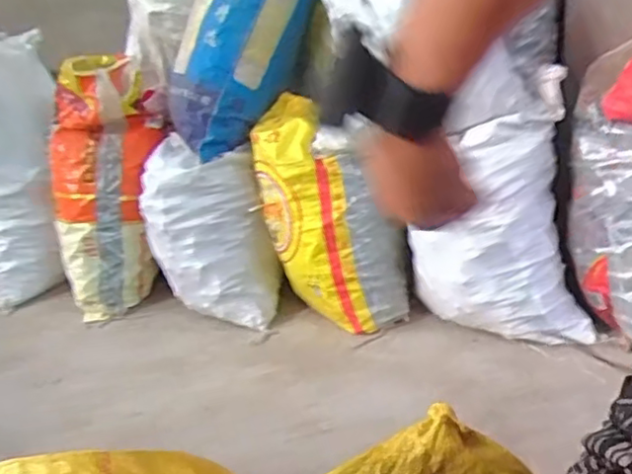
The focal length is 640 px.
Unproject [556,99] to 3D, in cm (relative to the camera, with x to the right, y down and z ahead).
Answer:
(43.7, -25.0, 116.9)

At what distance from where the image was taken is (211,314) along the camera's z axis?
1.335m

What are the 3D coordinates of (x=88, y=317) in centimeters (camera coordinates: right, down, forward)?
(-47.9, 16.9, 135.5)

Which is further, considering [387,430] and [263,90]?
[263,90]

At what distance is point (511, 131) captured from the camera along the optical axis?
1.124 metres

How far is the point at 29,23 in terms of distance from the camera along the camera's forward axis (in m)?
1.492

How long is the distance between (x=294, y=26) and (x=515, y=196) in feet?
1.852

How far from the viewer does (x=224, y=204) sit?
1.299 meters

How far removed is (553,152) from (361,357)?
51.7cm

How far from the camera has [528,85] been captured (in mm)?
1197

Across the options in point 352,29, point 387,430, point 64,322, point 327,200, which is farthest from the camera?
point 64,322

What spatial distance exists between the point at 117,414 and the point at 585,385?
763 millimetres

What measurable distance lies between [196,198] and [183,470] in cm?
92.4

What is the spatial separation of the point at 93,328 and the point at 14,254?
253 mm

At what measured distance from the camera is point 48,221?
4.602 ft

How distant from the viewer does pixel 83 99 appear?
1253mm

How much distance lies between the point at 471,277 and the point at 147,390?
0.607 m

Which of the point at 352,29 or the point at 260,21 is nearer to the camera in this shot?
the point at 352,29

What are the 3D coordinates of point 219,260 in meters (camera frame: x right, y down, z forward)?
(-0.194, 0.047, 1.300)

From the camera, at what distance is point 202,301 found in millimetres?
1313

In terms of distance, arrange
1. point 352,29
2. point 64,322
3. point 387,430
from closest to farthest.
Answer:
point 352,29 → point 387,430 → point 64,322

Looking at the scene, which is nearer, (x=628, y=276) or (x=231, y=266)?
(x=628, y=276)

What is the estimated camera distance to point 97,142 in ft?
4.207
